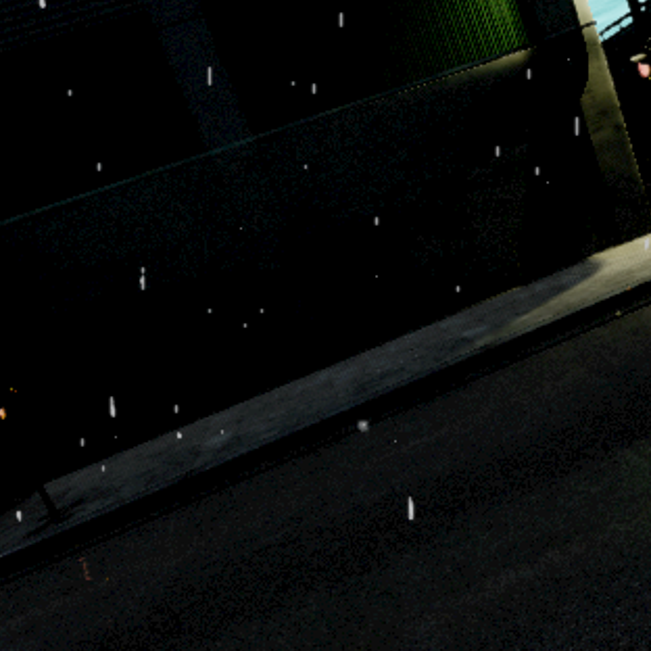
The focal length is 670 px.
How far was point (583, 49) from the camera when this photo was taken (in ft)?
43.1

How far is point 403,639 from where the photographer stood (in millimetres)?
4813

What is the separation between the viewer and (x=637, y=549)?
178 inches

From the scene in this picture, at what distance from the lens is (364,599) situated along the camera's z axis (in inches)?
219

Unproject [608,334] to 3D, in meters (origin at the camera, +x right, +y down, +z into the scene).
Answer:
(4.37, 0.15, 9.61)

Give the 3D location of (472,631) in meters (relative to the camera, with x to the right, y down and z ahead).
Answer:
(1.06, 2.14, 4.54)

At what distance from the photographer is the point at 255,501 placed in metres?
9.06

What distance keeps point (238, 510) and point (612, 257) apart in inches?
379

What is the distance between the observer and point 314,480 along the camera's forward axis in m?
8.88

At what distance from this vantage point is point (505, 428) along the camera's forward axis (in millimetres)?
7783

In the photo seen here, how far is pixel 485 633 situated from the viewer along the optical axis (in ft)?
14.6

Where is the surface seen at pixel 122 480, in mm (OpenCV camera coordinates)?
(-3265, 2633, 12094)

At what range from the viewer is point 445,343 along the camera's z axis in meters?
12.3
